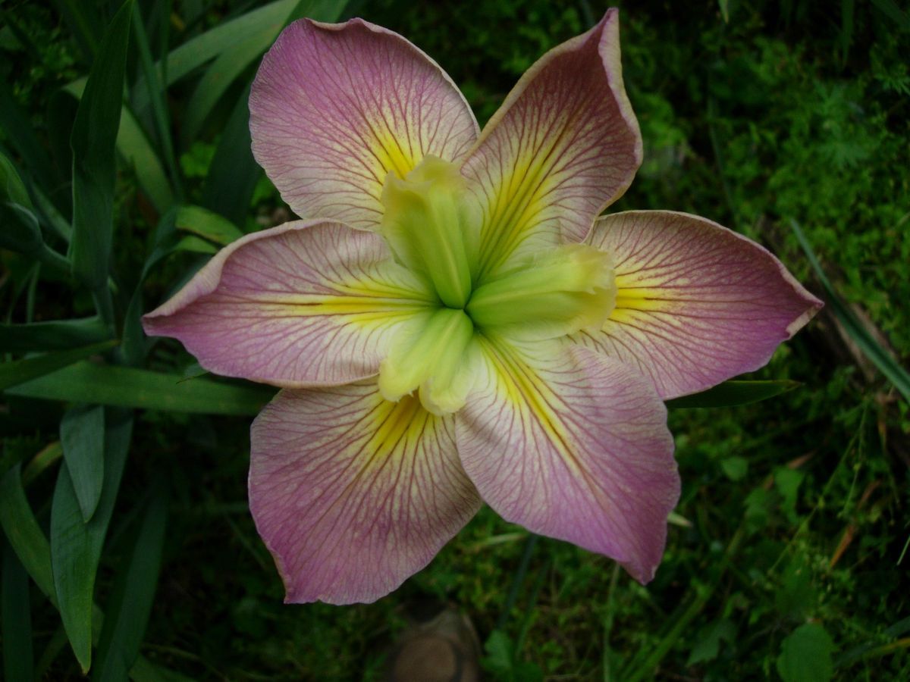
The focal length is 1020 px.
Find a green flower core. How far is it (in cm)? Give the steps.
Pixel: (469, 296)
Edges: (381, 233), (597, 327)
Span in the image = sqrt((597 - 381)^2 + (327 - 233)^2) = 236 px
Physical span: about 4.9 cm
Distance = focal length * physical span / span in the image = 1020 * 4.9 / 236 = 21.2 cm
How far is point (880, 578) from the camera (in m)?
0.314
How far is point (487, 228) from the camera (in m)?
0.224
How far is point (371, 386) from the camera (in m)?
0.212
